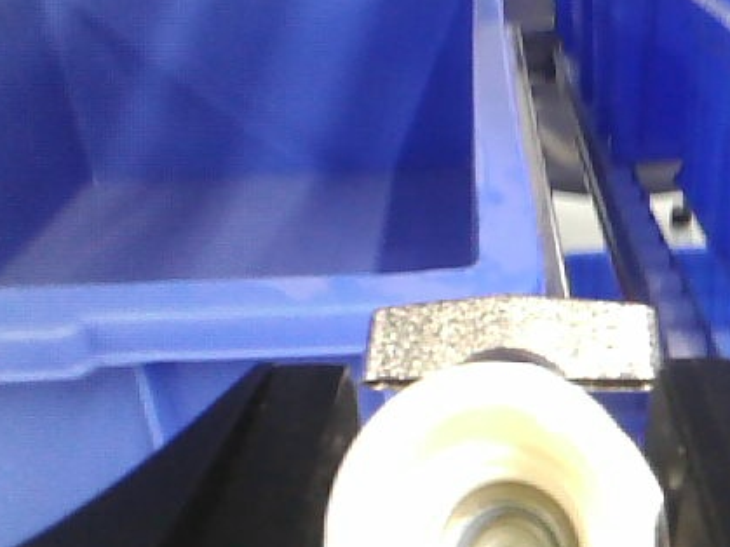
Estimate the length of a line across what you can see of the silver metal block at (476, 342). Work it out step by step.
Real size ≈ 3.6 cm
Endpoints: (368, 342), (657, 342)
Size in the image = 657 − 368 = 289 px
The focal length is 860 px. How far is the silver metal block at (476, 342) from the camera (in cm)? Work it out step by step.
Distance = focal length × real size ÷ size in the image = 860 × 3.6 ÷ 289 = 10.7 cm
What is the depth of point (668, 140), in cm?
70.2
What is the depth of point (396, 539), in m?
0.087
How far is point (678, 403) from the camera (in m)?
0.094
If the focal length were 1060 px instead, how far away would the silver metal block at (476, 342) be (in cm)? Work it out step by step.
Distance = focal length × real size ÷ size in the image = 1060 × 3.6 ÷ 289 = 13.2 cm
